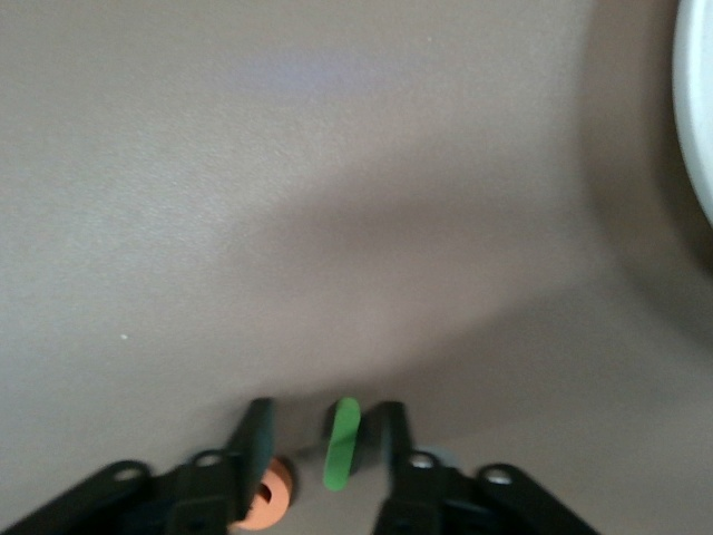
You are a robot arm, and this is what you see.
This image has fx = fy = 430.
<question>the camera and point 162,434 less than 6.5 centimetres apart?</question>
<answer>no</answer>
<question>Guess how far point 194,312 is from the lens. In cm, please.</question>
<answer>about 15 centimetres</answer>
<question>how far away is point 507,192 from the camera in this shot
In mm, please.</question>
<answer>about 144 millimetres</answer>
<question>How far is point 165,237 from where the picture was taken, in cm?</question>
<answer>about 15 centimetres</answer>
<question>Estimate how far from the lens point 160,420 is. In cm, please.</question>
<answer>about 16 centimetres</answer>
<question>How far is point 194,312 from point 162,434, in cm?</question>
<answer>about 5 centimetres</answer>
